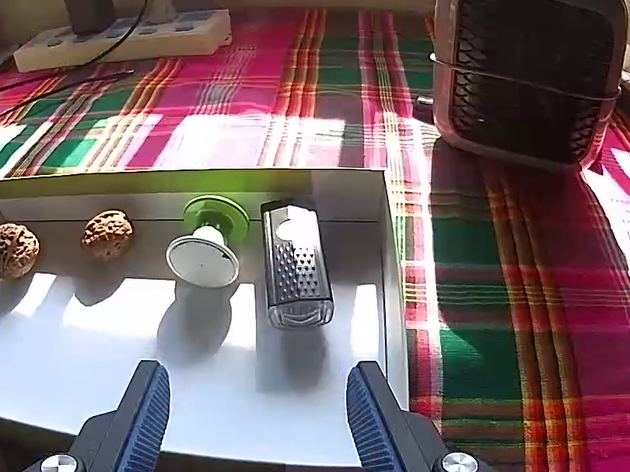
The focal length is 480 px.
Q1. If the arm picks up objects in order from the right of the image to the left, which does it grab first, the small metal grater at pixel (296, 265) or the small heater at pixel (530, 59)?
A1. The small heater

Q2. Scanning the photo from left to right, which object comes up first: the small heater at pixel (530, 59) or the small metal grater at pixel (296, 265)?
A2. The small metal grater

Q3. Which side of the photo, top or bottom, should a crop start from so that the small heater at pixel (530, 59) disappears before the small metal grater at pixel (296, 265)?
A3. Top

Q4. Should a rope on the shallow white box at pixel (71, 354) be pulled leftwards to centre it in the frame?
A4. No

